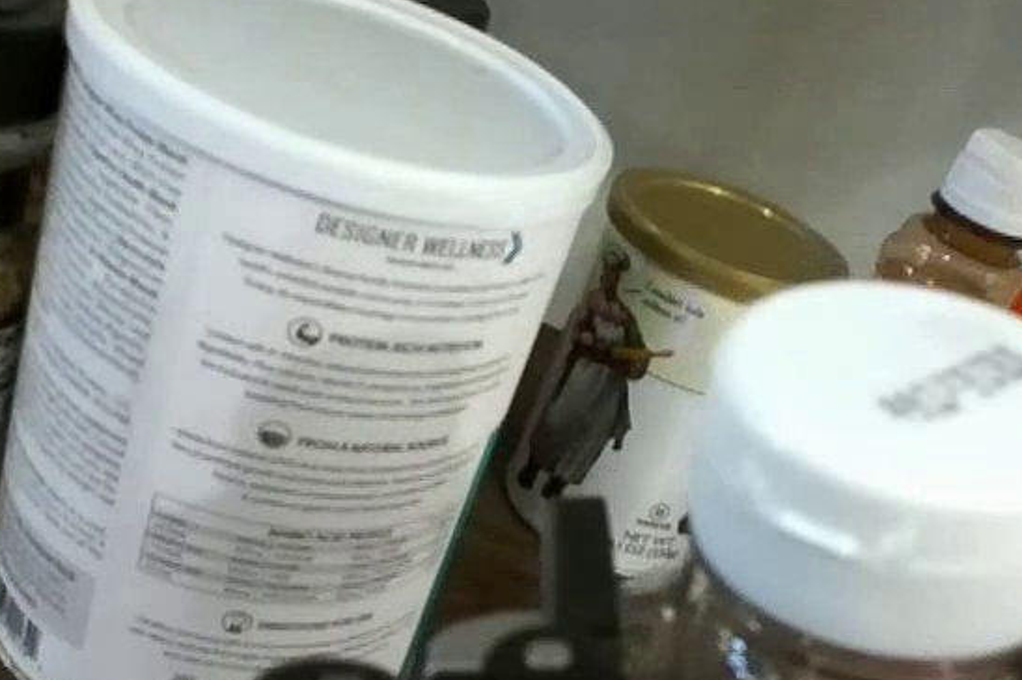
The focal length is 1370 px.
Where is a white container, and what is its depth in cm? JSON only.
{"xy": [288, 341], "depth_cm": 23.6}
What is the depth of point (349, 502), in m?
0.26
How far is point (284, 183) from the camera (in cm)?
21.9
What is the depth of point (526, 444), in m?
0.40
